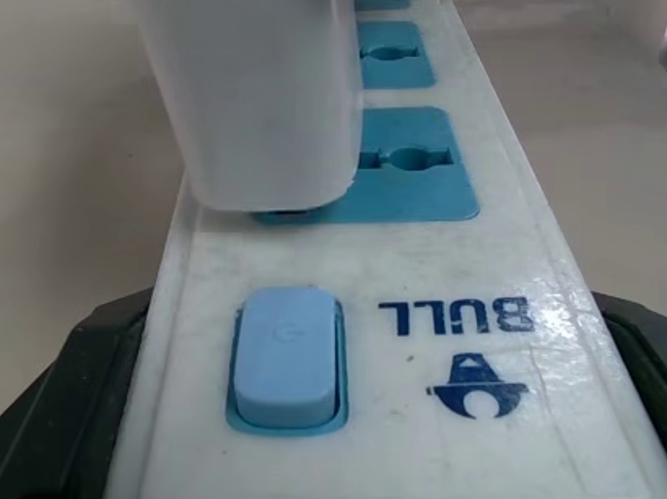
Give me the depth of the point at column 659, row 137. Estimated at 17.7 cm.
Based on this photo, what's the distance between the point at column 300, row 134 and the point at column 374, row 49? Looks like 6.7 cm.
How far off is the point at column 288, row 329 from whoever took this picture? 6.8 cm or so.
